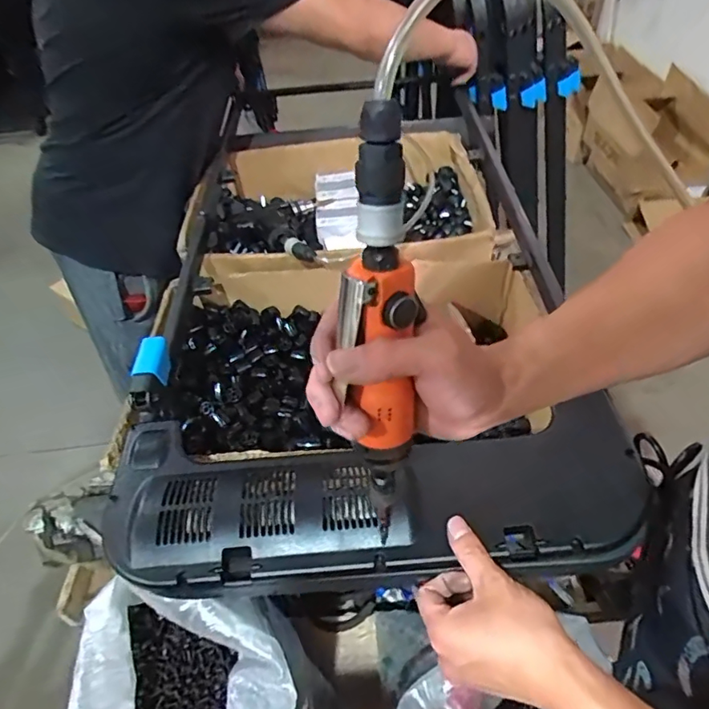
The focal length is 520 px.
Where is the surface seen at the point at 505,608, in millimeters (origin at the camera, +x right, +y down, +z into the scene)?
(104, 174, 354)

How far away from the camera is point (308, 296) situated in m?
0.80

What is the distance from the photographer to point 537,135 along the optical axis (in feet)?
4.34

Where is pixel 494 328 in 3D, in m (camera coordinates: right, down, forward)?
(0.220, -0.041, 0.812)

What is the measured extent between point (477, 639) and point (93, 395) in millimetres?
1752

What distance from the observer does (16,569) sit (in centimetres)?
132.2

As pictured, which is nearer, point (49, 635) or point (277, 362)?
point (277, 362)

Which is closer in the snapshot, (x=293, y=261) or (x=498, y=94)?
(x=293, y=261)

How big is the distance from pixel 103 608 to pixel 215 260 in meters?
0.49

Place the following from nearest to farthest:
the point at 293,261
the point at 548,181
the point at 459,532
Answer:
the point at 459,532, the point at 293,261, the point at 548,181

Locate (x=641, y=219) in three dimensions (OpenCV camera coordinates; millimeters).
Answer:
(1290, -608, 2318)

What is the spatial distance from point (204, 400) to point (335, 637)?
36.5cm

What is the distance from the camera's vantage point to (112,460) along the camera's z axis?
0.56 m

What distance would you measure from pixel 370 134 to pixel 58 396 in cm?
195.8

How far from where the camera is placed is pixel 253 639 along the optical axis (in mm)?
457

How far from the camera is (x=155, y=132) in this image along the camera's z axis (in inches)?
35.69

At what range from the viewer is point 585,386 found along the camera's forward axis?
0.34m

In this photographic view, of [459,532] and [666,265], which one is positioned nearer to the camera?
[666,265]

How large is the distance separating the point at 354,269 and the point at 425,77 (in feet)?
3.79

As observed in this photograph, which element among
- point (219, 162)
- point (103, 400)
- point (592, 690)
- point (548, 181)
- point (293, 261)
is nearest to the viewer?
point (592, 690)

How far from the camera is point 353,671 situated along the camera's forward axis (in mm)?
673

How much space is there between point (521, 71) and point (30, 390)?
184.7 centimetres

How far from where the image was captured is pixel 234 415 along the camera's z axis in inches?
26.60
